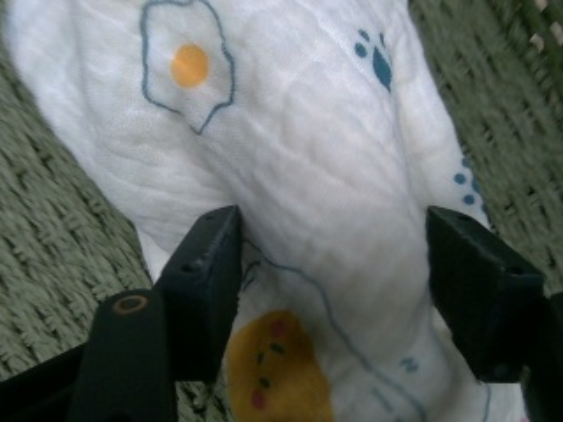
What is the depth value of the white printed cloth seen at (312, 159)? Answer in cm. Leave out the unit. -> 8.3
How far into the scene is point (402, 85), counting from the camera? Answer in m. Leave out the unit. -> 0.104
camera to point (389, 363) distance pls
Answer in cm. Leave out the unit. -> 8.4
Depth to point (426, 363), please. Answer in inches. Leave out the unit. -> 3.3
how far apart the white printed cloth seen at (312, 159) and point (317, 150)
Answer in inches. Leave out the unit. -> 0.1
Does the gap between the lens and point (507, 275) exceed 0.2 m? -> nope
